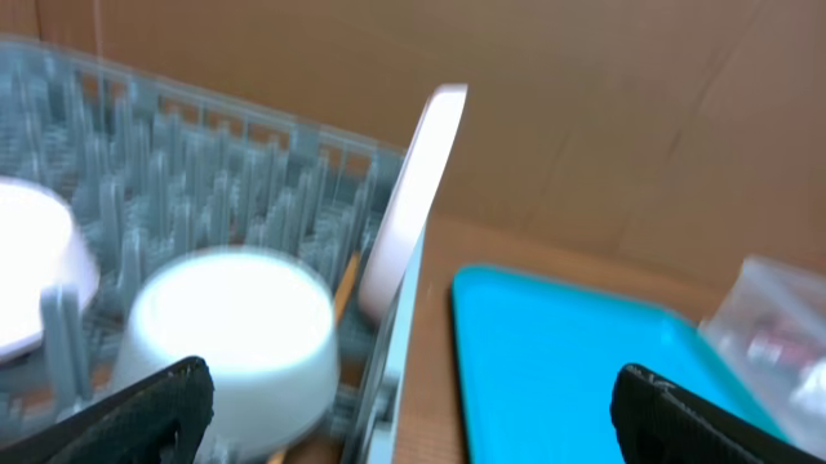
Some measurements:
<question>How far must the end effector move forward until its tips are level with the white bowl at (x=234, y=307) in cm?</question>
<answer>10.1 centimeters</answer>
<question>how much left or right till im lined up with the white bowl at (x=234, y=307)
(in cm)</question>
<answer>left by 9.0 centimeters</answer>
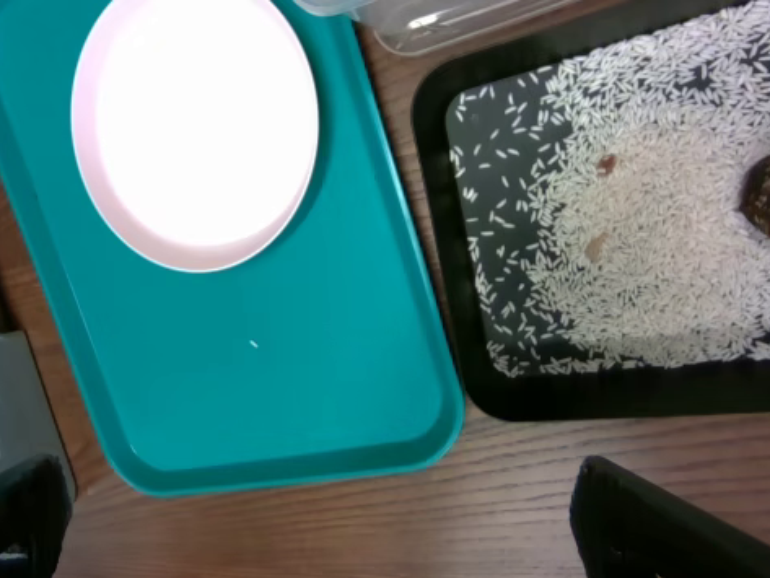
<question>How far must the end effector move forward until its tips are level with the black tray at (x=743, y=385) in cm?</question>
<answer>14.8 centimeters</answer>
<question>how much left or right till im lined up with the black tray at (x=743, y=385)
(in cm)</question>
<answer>right by 21.1 centimeters</answer>
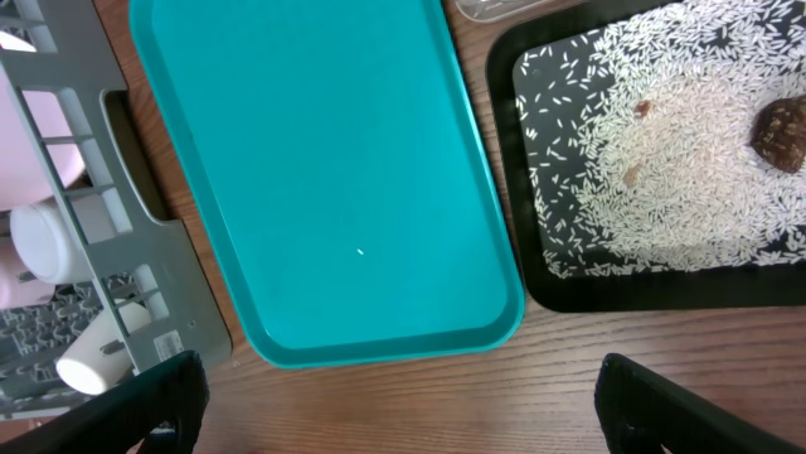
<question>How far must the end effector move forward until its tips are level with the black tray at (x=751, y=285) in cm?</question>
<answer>14.5 centimeters</answer>
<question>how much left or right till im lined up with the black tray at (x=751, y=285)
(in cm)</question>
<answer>right by 21.9 centimeters</answer>
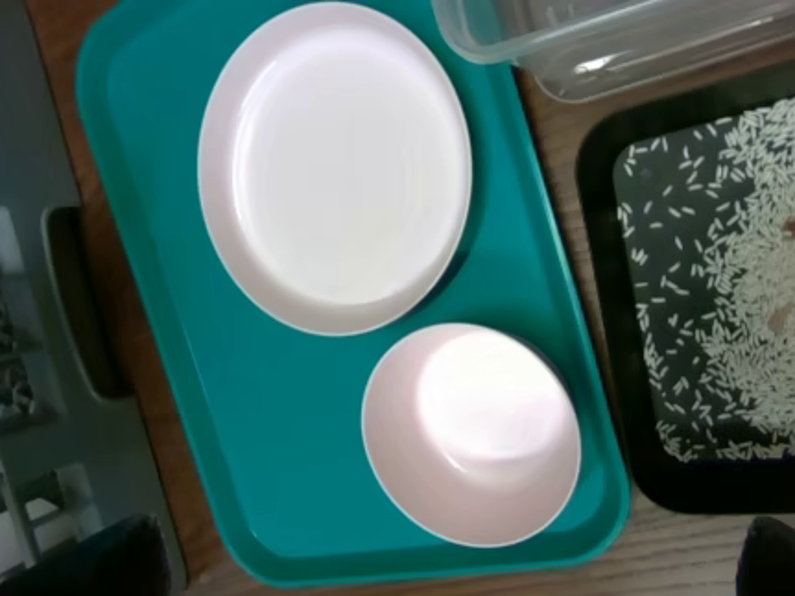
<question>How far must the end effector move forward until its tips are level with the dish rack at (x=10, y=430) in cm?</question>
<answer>25.7 centimeters</answer>
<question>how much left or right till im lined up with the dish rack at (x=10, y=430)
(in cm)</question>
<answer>left by 29.5 centimeters</answer>
